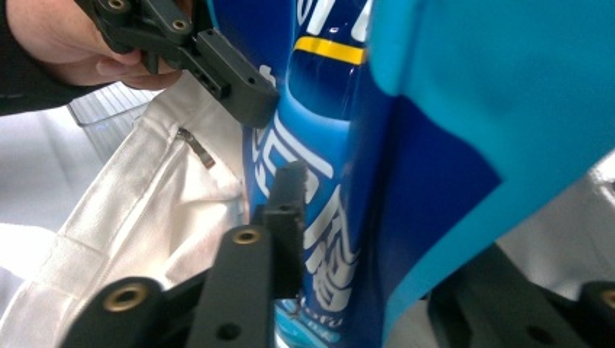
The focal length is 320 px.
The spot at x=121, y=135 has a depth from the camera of 37 centimeters.
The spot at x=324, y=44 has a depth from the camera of 10 centimeters.
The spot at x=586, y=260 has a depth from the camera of 25 centimeters.
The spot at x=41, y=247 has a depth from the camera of 16 centimeters.
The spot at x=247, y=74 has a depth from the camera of 12 centimeters.
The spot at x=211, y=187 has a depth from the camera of 24 centimeters.
